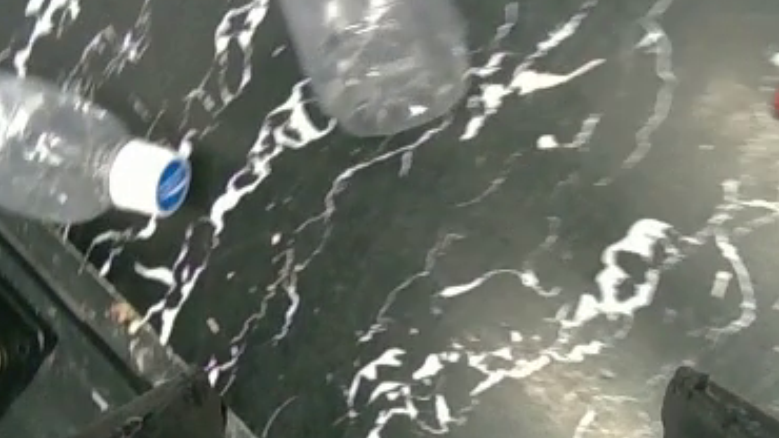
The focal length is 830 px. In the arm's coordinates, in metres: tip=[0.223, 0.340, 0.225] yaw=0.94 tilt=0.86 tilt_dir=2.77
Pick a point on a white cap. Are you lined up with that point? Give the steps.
White cap: pixel (148, 175)
Where the gripper would land if it went straight down: (588, 306)
Gap right in the image ≈ -0.185 m
Gap up in the image ≈ 0.055 m
Image right, in the arm's axes = (cos(yaw), sin(yaw)) = (cos(0.94), sin(0.94)) = (0.590, 0.808)
Image up, in the arm's axes = (-sin(yaw), cos(yaw)) = (-0.808, 0.590)
Move = gap right × image right + gap up × image up = -0.185 × (0.590, 0.808) + 0.055 × (-0.808, 0.590) = (-0.154, -0.117) m
Goal = tip + move = (0.223, 0.340) + (-0.154, -0.117) = (0.069, 0.223) m
Length of the move = √((-0.154)² + (-0.117)²) = 0.193 m
Lined up (within 0.02 m)? 0.193 ≥ 0.02, so no
